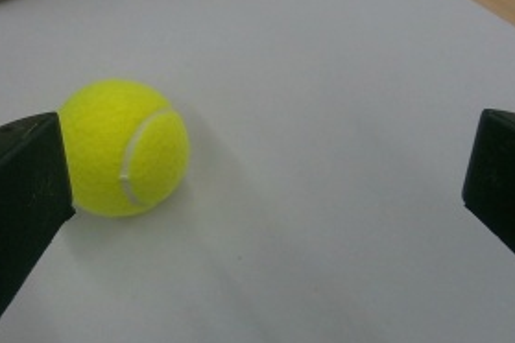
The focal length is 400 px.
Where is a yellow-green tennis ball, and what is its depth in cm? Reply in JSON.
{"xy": [122, 124], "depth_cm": 17.0}
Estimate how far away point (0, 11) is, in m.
0.296
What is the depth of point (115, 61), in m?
0.275
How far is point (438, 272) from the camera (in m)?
0.205
